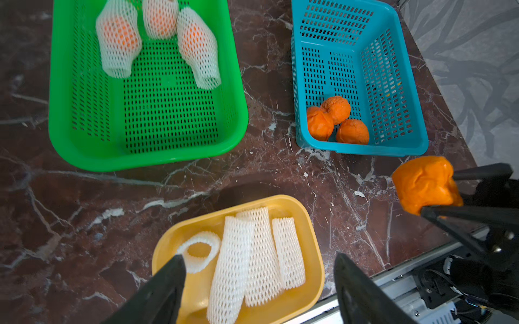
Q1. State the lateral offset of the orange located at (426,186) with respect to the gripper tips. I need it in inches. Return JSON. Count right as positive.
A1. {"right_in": 7.5}

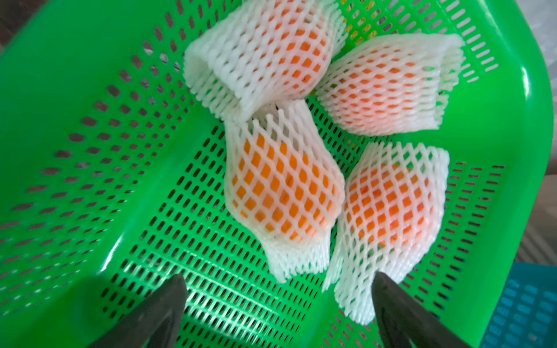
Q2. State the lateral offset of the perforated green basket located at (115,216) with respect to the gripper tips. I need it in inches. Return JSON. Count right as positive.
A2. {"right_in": -4.4}

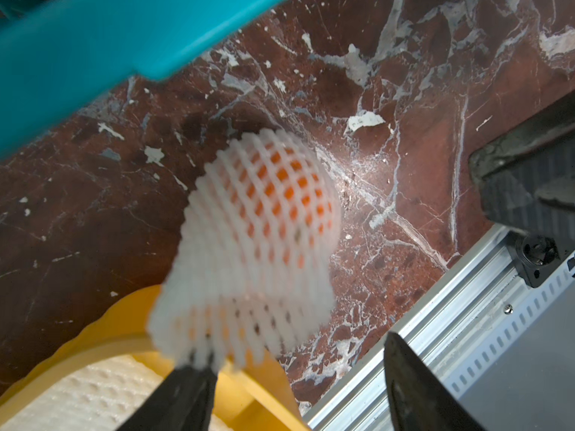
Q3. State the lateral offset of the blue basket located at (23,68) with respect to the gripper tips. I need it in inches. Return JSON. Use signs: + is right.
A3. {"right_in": -1.7}

